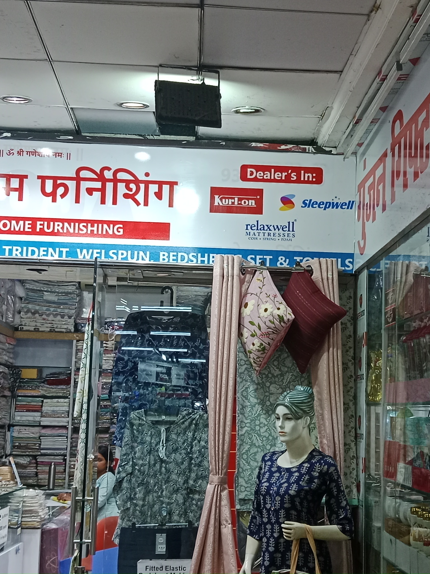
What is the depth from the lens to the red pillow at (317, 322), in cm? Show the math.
Opposite edges: (344, 309), (300, 372)
True size across the view ≈ 38.5 cm
Size in pixels = √((344 - 300)² + (372 - 309)²) = 77 px
Focal length ≈ 840 px
Depth = focal length · true size / size in pixels = 840 · 38.5 / 77 = 420.0 cm
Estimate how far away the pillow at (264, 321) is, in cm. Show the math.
Opposite edges: (266, 270), (255, 373)
True size across the view ≈ 50.9 cm
Size in pixels = √((266 - 255)² + (373 - 270)²) = 104 px
Depth = focal length · true size / size in pixels = 840 · 50.9 / 104 = 411.1 cm
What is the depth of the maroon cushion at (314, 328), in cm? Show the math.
Opposite edges: (344, 308), (300, 372)
True size across the view ≈ 38.5 cm
Size in pixels = √((344 - 300)² + (372 - 308)²) = 78 px
Depth = focal length · true size / size in pixels = 840 · 38.5 / 78 = 414.6 cm
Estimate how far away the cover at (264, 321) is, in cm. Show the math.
Opposite edges: (266, 270), (255, 372)
True size across the view ≈ 50.6 cm
Size in pixels = √((266 - 255)² + (372 - 270)²) = 103 px
Depth = focal length · true size / size in pixels = 840 · 50.6 / 103 = 412.7 cm
